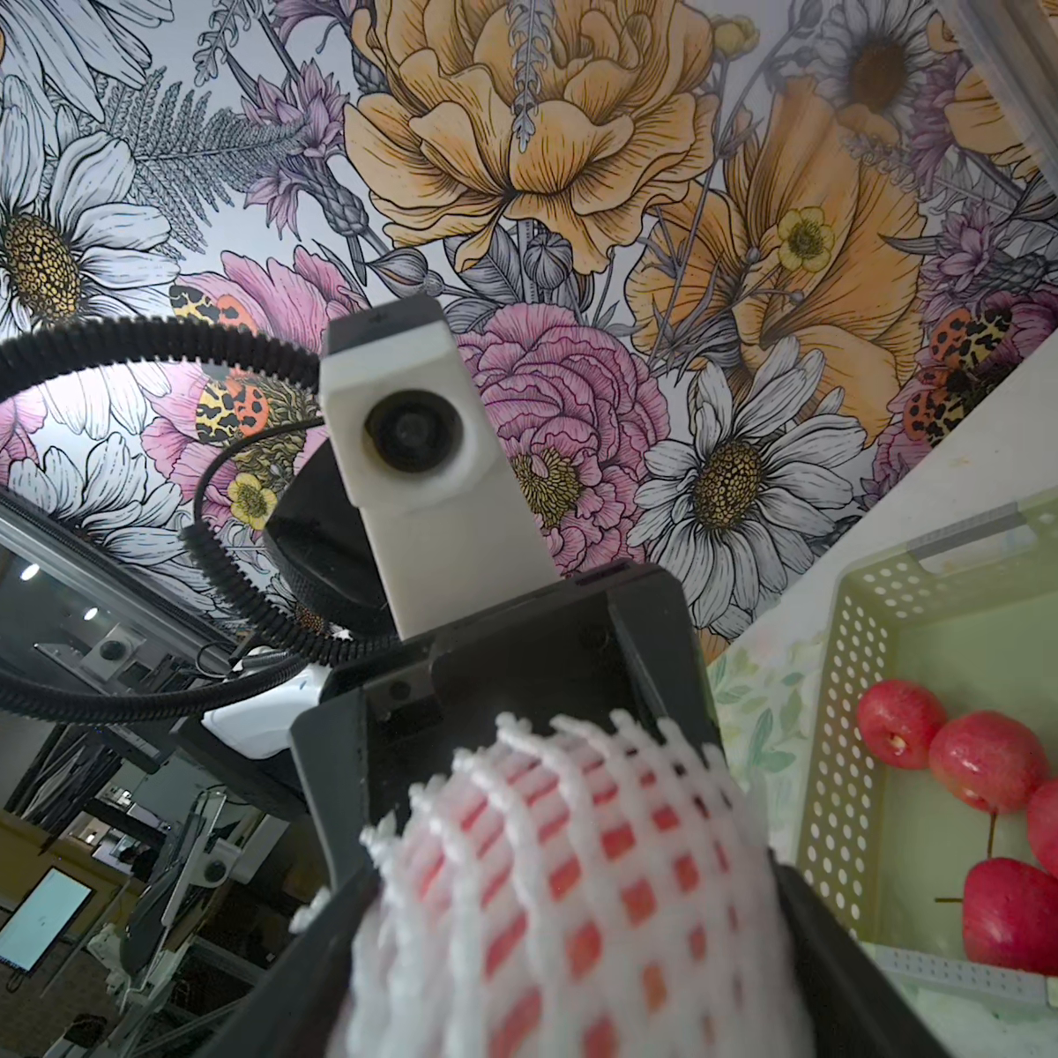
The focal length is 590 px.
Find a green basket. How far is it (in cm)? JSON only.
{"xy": [1023, 611], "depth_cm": 45.3}
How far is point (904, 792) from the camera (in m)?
0.439
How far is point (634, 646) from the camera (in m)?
0.148
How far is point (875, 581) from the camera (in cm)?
50.8
